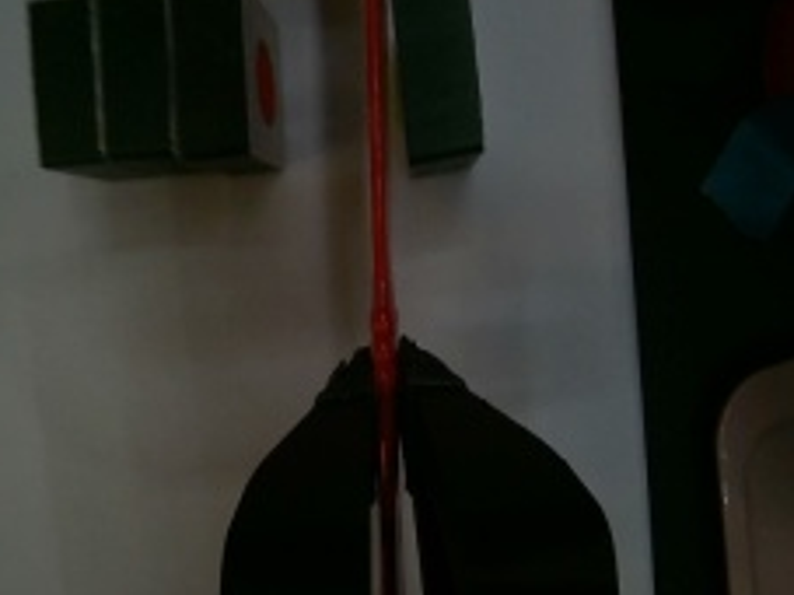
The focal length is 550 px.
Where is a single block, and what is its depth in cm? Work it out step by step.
Pixel: (435, 64)
Opposite edges: (395, 74), (472, 65)
Apparent size = √((472 - 395)² + (74 - 65)²) = 78 px
True size ≈ 2.1 cm
Distance = focal length × true size / apparent size = 550 × 2.1 / 78 = 14.8 cm
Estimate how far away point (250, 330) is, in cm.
20.8
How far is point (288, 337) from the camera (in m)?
0.206
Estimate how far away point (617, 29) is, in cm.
18.4
